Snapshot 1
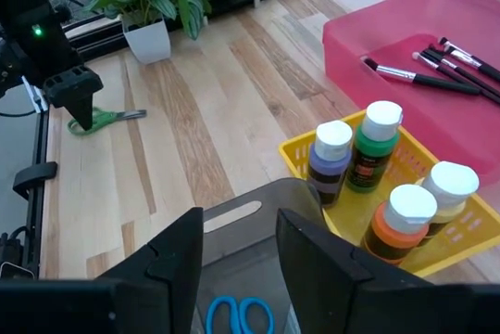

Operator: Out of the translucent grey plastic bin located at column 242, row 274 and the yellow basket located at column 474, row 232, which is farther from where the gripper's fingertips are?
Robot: yellow basket
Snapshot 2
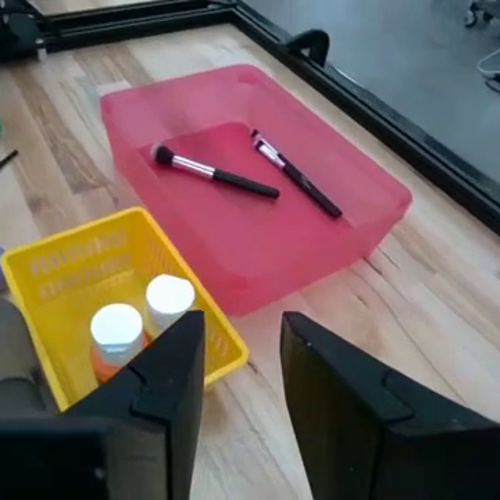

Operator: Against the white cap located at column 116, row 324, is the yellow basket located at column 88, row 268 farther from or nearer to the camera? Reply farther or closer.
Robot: farther
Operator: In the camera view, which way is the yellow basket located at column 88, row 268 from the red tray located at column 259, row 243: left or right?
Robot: left
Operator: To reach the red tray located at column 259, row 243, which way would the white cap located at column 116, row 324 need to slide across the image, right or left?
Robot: right
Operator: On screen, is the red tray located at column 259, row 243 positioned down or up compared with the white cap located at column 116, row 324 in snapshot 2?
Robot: up
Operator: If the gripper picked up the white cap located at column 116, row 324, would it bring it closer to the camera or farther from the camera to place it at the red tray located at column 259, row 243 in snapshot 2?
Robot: farther
